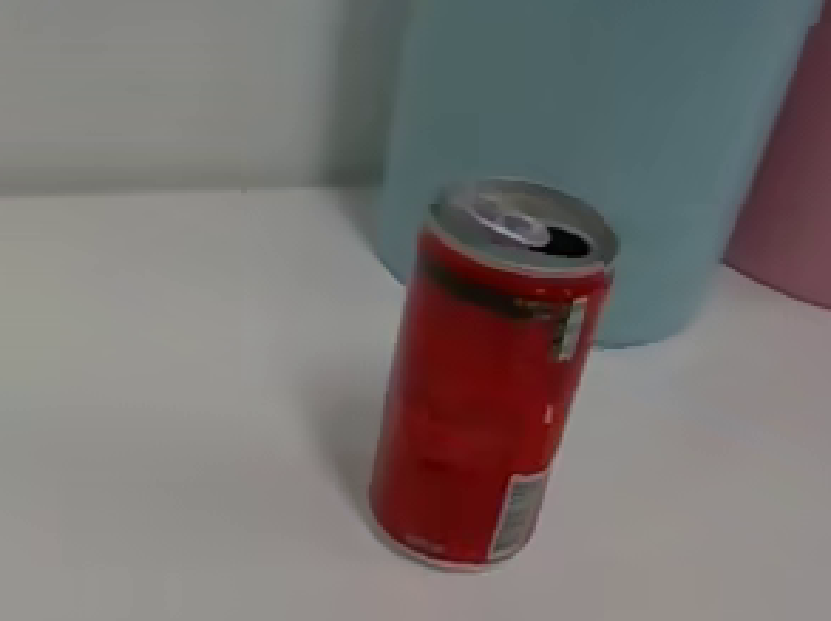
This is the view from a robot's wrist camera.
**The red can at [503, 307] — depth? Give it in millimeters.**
About 274 mm

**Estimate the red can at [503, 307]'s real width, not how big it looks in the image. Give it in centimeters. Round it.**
About 5 cm

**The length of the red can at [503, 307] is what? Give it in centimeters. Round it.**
About 11 cm

